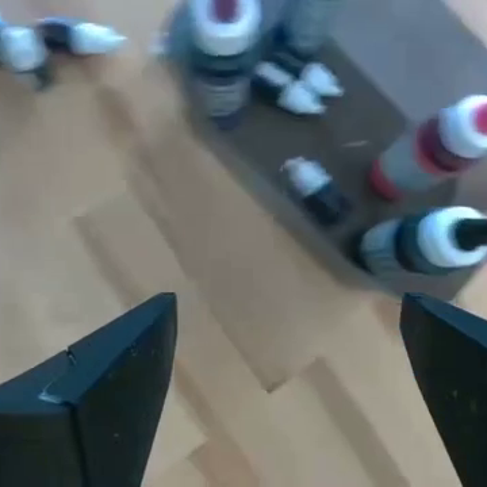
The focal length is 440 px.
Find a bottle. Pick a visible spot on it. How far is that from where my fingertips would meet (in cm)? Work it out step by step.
Where the fingertips would meet: at (301, 318), depth: about 10.9 cm
Bottle: at (430, 154), depth: about 23.0 cm
Ahead = object depth - fingertip depth = 23.0 - 10.9 = 12.1 cm
Right of the fingertips: about 7.9 cm
Down from the fingertips: about -6.5 cm
Total distance = sqrt(ahead^2 + right^2 + down^2) = sqrt(12.1^2 + 7.9^2 + (-6.5)^2) = 15.8 cm
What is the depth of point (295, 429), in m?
0.274
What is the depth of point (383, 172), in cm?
27.8
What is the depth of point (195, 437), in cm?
26.4
